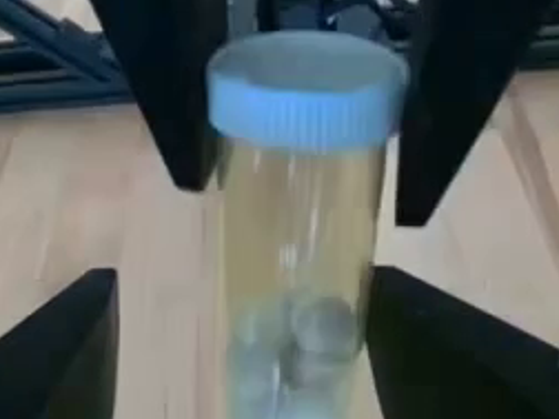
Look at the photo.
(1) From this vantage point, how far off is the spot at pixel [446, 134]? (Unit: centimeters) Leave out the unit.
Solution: 9.6
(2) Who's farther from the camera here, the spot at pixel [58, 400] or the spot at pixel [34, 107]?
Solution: spot at pixel [34, 107]
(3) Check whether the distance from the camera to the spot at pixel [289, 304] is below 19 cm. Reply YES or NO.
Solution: YES
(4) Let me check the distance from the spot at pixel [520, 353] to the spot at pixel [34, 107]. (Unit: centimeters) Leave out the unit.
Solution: 49.7
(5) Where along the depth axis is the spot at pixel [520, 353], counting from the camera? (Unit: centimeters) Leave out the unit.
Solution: 8.0
